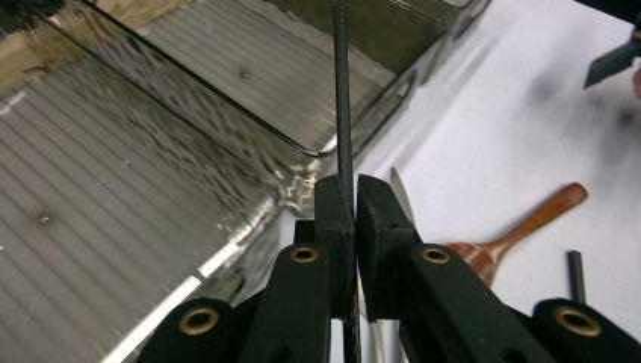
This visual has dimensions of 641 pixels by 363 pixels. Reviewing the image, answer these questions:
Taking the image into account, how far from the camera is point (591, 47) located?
0.373 metres

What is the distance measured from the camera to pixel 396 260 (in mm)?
78

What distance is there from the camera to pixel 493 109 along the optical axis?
303 mm

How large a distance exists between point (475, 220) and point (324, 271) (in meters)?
0.209

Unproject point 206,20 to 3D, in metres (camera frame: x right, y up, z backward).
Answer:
(-0.111, 0.156, -0.316)

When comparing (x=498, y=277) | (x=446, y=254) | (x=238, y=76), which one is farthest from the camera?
(x=238, y=76)

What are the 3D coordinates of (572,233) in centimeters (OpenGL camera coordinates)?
(19.0, -3.9, -24.6)

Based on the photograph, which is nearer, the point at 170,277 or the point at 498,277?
the point at 170,277

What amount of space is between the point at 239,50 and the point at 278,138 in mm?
176

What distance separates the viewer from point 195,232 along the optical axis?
0.683 ft

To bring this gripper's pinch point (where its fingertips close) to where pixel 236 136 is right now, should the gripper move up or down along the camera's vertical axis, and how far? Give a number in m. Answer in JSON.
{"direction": "up", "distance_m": 0.034}

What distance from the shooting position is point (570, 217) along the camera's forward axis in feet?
0.830

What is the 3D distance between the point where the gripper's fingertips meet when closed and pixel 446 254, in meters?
0.046

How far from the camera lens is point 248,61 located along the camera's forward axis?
11.57 inches

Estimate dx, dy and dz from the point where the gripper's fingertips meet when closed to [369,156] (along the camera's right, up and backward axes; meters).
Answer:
(0.029, 0.027, -0.144)

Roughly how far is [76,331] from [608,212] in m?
0.374

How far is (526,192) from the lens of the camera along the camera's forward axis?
0.260 meters

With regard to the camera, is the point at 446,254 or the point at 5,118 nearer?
the point at 446,254

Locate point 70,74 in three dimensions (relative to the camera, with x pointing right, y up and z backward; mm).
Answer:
(-188, 80, -244)

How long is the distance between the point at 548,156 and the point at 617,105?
124 millimetres

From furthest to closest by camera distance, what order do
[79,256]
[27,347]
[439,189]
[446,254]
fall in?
[439,189], [79,256], [27,347], [446,254]

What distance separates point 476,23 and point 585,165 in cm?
17.8

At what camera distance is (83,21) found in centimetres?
21.7

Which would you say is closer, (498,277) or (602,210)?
(498,277)

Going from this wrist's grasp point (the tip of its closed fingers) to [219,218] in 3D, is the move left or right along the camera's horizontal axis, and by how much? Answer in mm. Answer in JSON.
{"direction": "left", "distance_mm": 75}

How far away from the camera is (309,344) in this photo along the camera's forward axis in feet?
0.162

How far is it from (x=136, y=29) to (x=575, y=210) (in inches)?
16.01
